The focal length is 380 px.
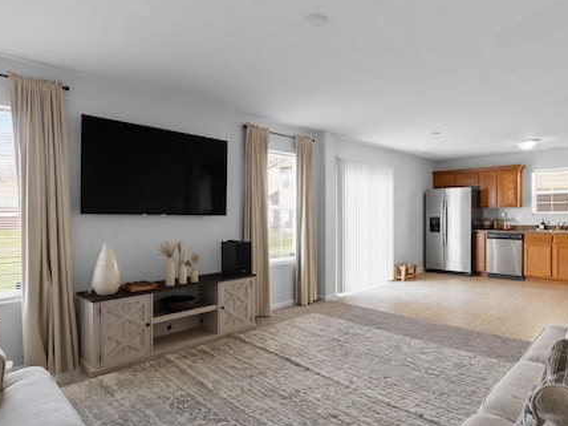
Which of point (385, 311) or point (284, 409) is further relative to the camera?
point (385, 311)

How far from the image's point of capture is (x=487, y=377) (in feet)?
9.71

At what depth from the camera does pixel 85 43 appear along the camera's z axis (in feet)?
9.31

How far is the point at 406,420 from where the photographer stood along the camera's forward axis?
2.40m

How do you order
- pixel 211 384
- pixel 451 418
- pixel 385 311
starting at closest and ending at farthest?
1. pixel 451 418
2. pixel 211 384
3. pixel 385 311

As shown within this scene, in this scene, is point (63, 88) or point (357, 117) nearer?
point (63, 88)

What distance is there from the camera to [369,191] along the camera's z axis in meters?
6.75

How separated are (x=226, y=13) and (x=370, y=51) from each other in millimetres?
1147

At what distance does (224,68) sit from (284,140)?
206cm

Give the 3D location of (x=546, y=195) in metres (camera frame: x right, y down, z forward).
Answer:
(5.22, -0.35, 7.32)

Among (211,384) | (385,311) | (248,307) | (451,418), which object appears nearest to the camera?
(451,418)

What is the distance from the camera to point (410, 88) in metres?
3.70

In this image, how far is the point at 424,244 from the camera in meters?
8.38

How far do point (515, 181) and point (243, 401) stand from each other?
23.4ft

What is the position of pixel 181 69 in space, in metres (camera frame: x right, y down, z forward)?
(-0.90, -1.26, 3.34)

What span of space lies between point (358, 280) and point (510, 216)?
3852 mm

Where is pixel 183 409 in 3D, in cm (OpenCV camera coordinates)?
(-66, 130, 257)

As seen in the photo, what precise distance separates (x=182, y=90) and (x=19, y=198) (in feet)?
5.82

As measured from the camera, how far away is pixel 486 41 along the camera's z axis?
267cm

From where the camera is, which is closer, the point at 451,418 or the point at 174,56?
the point at 451,418

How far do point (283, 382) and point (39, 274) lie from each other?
84.5 inches

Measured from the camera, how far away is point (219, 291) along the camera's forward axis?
12.9 ft

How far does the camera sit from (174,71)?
11.1ft
